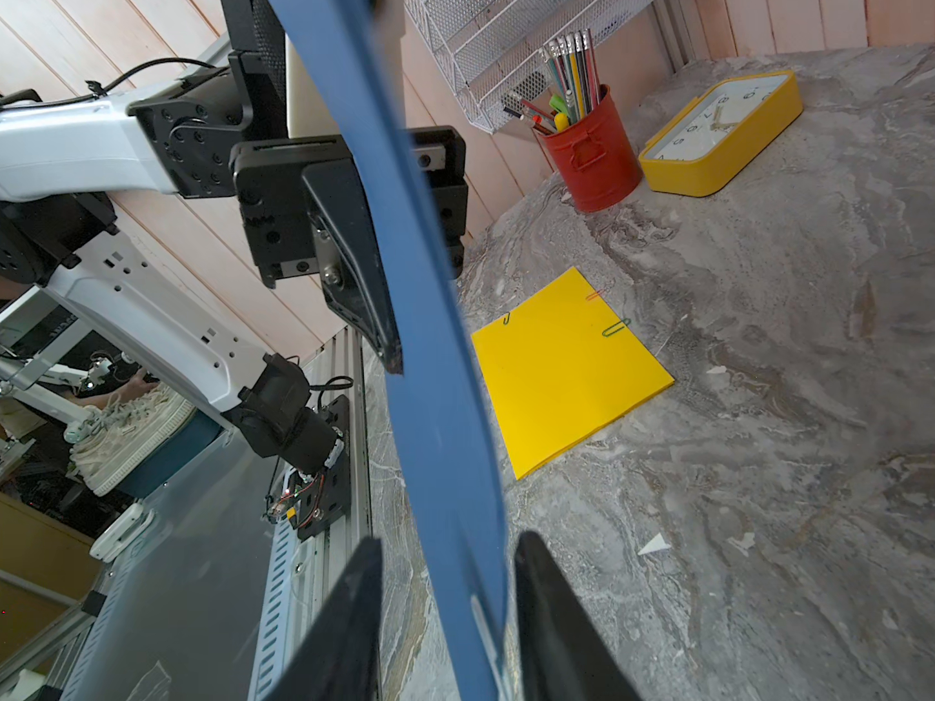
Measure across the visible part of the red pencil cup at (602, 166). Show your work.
Real span ≈ 11.1 cm
Edges: (579, 121), (620, 200)
Apparent span = sqrt((620 - 579)^2 + (200 - 121)^2) = 89 px
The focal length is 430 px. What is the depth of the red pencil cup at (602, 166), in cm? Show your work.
Distance from the camera = focal length * real span / apparent span = 430 * 11.1 / 89 = 53.6 cm
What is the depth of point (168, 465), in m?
0.85
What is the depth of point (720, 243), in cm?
41.4
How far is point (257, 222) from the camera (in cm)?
17.9
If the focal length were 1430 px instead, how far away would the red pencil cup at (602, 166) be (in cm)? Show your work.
Distance from the camera = focal length * real span / apparent span = 1430 * 11.1 / 89 = 178.3 cm
